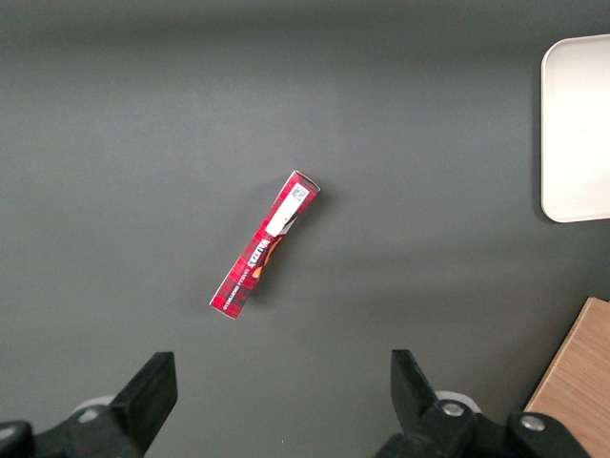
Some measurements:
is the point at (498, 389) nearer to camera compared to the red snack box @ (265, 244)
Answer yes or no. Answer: no
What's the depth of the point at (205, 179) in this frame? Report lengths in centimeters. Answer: ~55.0 cm
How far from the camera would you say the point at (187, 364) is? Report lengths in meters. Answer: ~0.607 m
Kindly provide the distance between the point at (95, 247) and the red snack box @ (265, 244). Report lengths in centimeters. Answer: ~27.9 cm
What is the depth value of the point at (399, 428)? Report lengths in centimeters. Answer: ~66.1 cm
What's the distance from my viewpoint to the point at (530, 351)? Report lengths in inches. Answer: ~23.6 in
